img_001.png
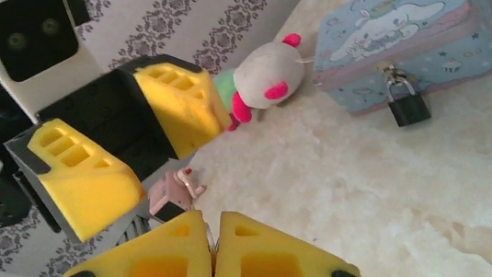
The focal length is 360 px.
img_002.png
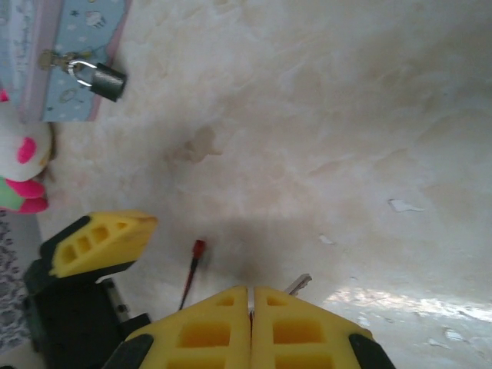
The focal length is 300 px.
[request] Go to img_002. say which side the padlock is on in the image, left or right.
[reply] left
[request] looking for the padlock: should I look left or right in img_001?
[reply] right
